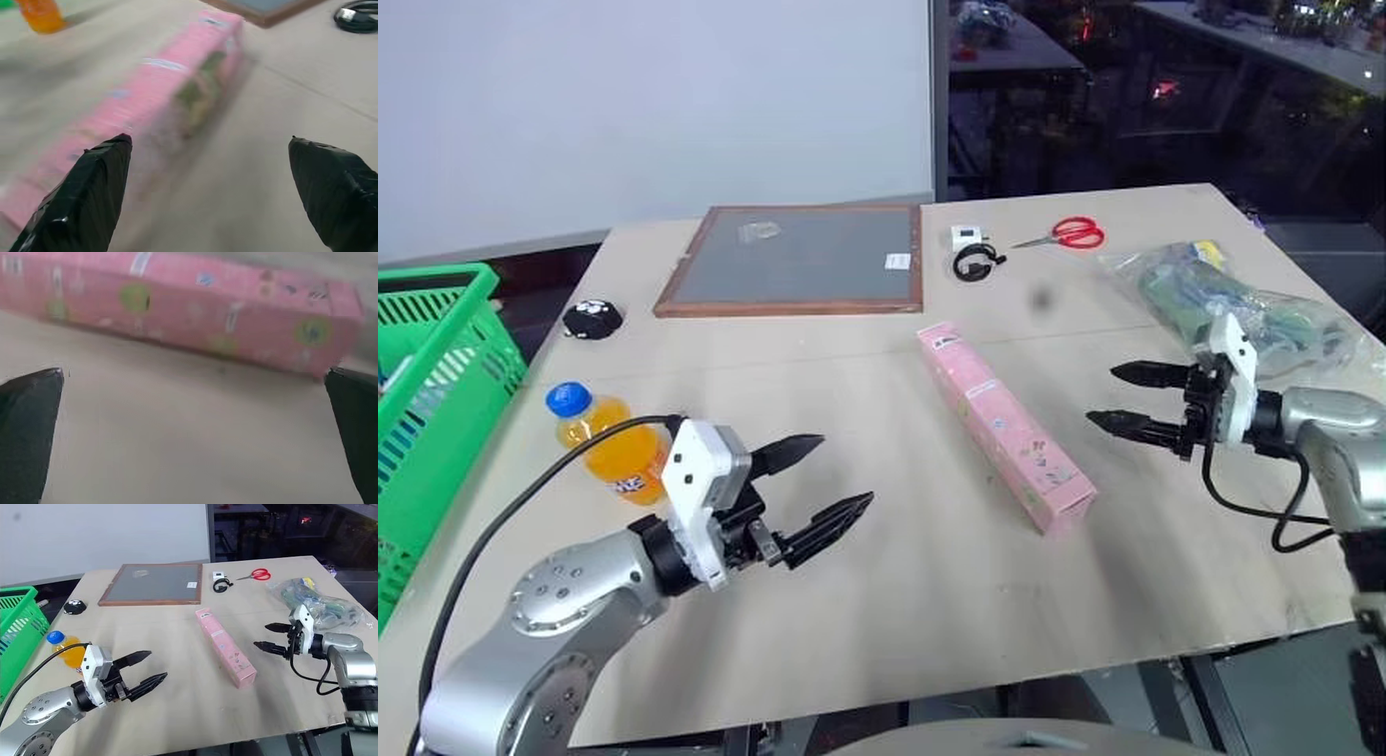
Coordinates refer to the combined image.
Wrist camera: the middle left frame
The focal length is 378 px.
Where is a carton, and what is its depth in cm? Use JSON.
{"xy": [170, 306], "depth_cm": 25.5}
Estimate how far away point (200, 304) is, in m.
0.247
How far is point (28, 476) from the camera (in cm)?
7.6
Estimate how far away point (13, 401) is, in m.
0.072
